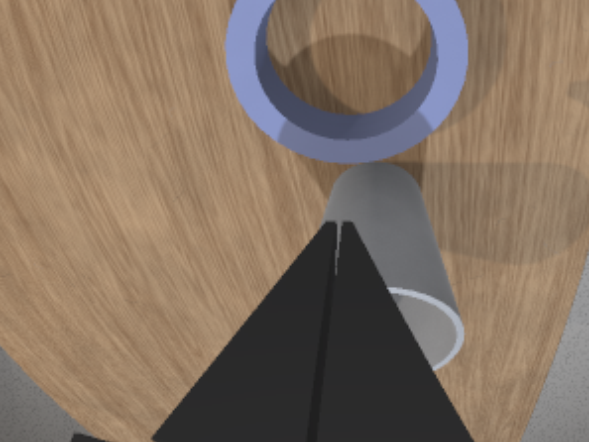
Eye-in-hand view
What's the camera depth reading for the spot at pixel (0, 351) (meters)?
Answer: 2.121 m
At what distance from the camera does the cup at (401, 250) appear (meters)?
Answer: 0.176 m
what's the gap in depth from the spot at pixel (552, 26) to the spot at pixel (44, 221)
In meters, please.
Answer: 0.141 m
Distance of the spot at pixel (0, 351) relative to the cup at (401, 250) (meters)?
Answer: 2.647 m
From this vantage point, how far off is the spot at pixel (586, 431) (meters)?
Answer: 1.927 m
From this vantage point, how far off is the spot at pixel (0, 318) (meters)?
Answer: 0.439 m
